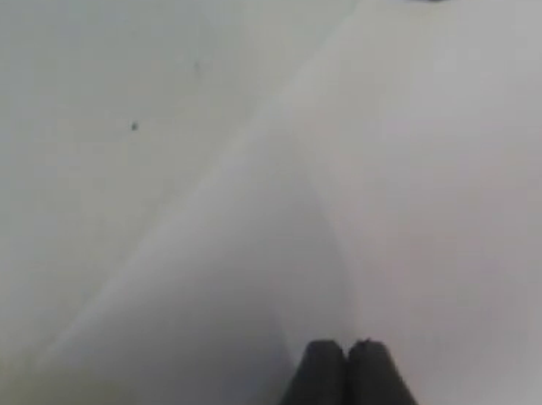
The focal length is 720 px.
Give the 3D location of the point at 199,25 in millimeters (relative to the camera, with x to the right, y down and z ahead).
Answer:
(-10, -26, 107)

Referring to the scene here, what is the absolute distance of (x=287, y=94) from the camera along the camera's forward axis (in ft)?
0.376

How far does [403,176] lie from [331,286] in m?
0.024

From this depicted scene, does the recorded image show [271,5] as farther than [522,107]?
No

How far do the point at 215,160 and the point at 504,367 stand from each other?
7.6cm

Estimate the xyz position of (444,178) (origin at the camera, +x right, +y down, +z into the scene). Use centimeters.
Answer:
(3.2, -0.5, 13.2)

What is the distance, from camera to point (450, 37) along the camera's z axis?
132 millimetres

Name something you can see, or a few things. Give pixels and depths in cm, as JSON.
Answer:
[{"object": "paper", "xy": [530, 222], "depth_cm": 14.5}]

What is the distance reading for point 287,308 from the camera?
11.6cm

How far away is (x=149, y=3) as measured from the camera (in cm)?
10.3

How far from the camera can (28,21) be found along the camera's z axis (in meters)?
0.095

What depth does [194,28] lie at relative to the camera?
10.6cm

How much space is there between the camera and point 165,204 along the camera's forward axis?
0.105 m

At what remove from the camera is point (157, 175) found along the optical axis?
104 mm

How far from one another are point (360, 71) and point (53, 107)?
0.051 m

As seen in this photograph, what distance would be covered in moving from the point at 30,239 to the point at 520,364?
99 mm

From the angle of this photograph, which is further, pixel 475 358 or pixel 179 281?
pixel 475 358
